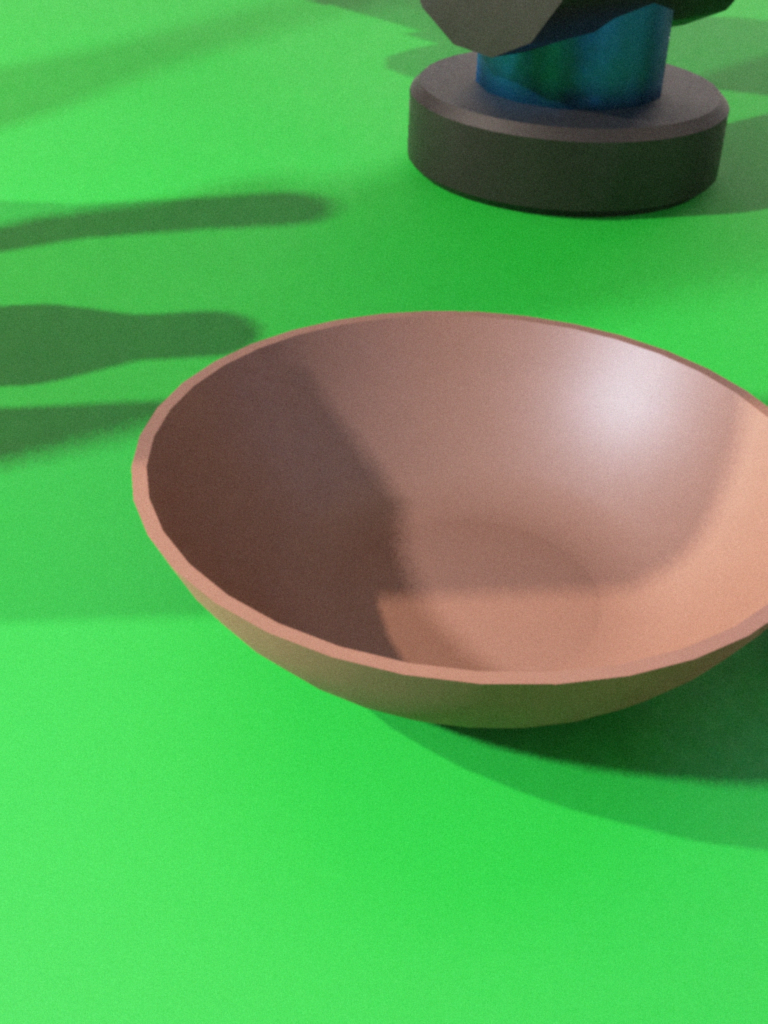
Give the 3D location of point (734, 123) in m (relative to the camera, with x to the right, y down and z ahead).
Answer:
(0.171, -0.189, 0.605)

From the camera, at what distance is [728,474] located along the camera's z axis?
0.281 meters

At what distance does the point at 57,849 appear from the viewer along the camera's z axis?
0.722ft

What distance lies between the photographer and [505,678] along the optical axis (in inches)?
7.89

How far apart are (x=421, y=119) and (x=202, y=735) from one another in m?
0.338

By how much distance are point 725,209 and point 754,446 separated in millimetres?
257

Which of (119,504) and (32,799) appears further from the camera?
(119,504)

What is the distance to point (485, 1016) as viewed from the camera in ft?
0.639

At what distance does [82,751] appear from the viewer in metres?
0.240

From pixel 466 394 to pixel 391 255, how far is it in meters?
0.151

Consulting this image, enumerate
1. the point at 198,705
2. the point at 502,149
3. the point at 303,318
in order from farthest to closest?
the point at 502,149 → the point at 303,318 → the point at 198,705

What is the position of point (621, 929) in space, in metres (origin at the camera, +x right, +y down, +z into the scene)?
(0.040, 0.070, 0.209)

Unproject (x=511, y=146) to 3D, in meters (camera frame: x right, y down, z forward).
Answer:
(0.049, -0.141, 0.478)

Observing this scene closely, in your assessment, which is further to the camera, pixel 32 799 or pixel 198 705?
pixel 198 705

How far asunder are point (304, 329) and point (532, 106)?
235 millimetres

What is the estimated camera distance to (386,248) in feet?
1.502

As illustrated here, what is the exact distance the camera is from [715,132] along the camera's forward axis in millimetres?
497

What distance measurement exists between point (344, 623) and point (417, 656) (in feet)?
0.061

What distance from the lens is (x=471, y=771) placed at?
23.9 cm

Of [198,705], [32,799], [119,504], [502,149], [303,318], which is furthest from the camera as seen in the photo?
[502,149]

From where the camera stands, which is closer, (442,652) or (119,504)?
(442,652)

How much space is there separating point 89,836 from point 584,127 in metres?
0.348

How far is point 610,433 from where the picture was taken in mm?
306
